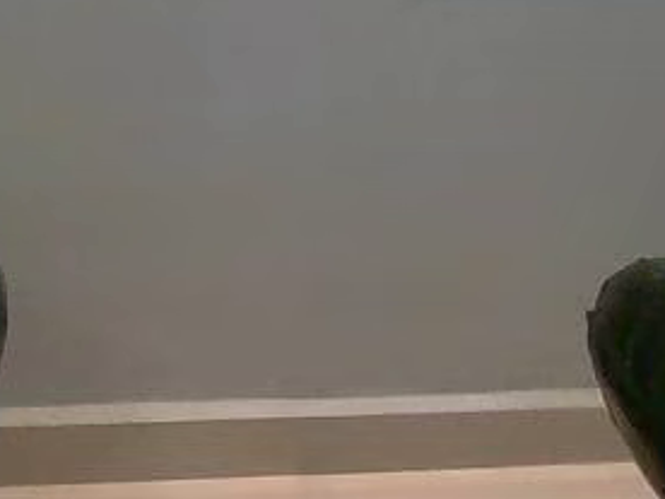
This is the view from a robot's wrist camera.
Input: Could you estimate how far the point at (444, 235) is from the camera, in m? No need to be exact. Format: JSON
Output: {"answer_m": 0.84}
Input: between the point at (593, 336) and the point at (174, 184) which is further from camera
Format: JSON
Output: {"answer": "point at (174, 184)"}
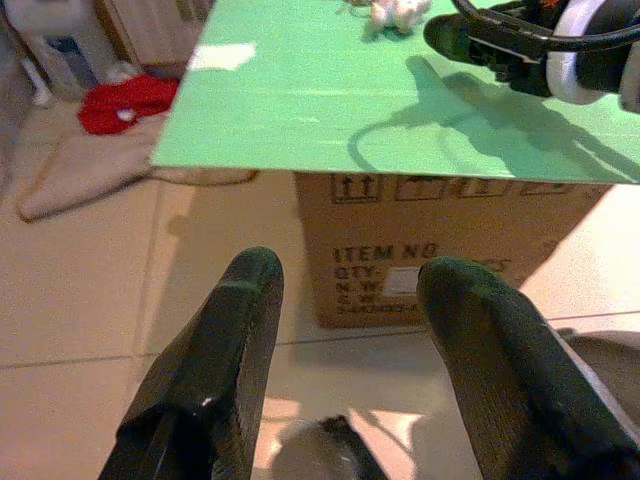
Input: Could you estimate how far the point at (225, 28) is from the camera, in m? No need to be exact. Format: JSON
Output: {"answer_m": 0.36}
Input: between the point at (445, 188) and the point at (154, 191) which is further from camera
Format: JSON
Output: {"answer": "point at (154, 191)"}
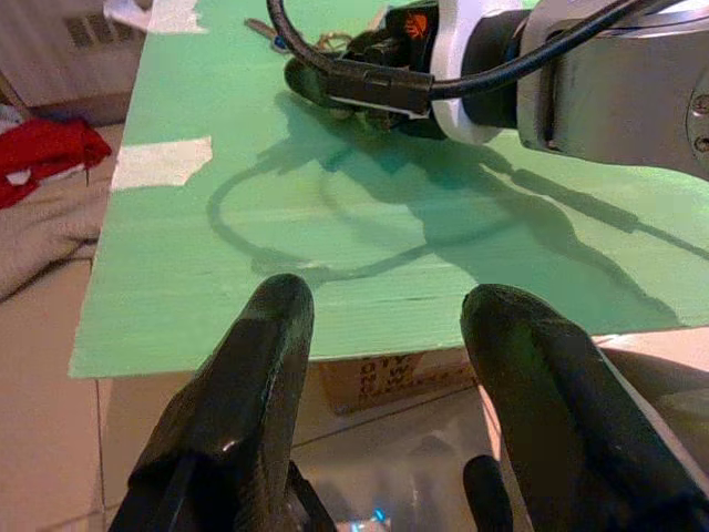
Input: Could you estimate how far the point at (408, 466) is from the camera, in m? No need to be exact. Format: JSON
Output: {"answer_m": 0.65}
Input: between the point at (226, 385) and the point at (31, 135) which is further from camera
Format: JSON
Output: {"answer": "point at (31, 135)"}
